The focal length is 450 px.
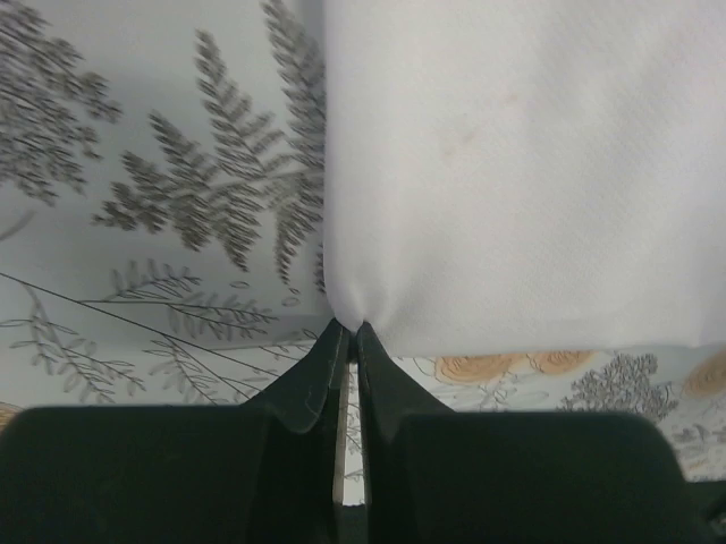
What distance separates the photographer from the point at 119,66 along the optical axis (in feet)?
0.30

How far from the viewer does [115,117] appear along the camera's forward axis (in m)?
0.10

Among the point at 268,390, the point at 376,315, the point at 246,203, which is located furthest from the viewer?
the point at 376,315

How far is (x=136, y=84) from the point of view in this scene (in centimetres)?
9.5

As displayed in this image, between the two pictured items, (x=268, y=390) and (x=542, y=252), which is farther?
(x=542, y=252)

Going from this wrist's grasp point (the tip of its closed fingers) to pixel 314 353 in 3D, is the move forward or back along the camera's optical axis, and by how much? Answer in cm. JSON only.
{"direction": "back", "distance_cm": 4.0}

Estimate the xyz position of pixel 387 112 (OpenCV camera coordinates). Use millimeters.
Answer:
(8, -39, 106)

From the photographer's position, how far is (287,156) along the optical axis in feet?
0.36

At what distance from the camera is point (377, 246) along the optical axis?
0.13 metres

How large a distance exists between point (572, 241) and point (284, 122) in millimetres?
89

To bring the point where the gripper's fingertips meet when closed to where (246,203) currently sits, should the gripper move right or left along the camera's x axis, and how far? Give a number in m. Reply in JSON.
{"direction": "left", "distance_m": 0.027}

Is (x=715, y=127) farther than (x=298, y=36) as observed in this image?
Yes

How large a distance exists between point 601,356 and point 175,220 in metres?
0.18

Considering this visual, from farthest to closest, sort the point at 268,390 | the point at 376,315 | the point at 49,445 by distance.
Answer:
1. the point at 376,315
2. the point at 268,390
3. the point at 49,445

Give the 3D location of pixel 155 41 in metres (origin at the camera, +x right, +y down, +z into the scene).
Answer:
(-0.041, -0.048, 0.091)

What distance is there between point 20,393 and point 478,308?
14.8 cm

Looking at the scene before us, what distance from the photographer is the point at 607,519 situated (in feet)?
0.09

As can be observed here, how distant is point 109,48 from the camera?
0.09m

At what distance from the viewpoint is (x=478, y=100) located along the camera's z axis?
10.6 cm

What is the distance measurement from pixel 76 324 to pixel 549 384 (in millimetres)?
186

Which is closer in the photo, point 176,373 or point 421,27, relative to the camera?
point 421,27

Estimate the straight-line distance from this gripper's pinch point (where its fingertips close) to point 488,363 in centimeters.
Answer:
6.5

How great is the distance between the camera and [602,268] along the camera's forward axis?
13.7 centimetres

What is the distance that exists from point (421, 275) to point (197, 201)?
0.07m

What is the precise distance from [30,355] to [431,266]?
4.83 inches

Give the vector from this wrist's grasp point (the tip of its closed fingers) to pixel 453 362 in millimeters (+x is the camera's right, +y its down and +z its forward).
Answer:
(40, 16, 24)

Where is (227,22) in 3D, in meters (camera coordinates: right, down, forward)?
(-0.026, -0.053, 0.091)
